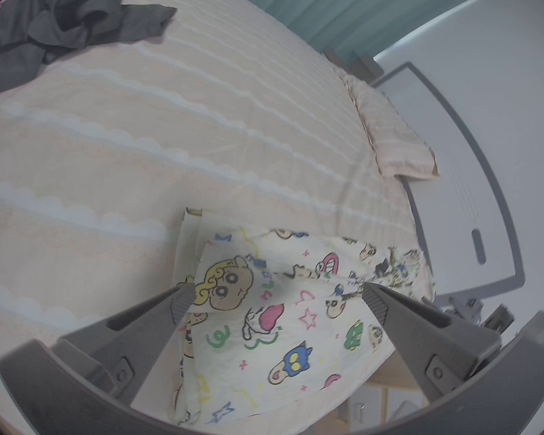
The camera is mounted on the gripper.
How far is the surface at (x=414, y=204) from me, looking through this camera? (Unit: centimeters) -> That's 75.0 cm.
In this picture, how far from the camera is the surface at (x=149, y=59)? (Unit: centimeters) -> 15.1 cm or so.
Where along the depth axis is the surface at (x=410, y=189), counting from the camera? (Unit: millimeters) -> Estimated at 770 mm.
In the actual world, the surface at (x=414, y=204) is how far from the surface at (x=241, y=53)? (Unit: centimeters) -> Somewhere around 97.3 cm.
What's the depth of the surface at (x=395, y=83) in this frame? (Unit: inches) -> It's roughly 33.6 in from the lens.
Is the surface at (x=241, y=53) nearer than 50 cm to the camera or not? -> yes
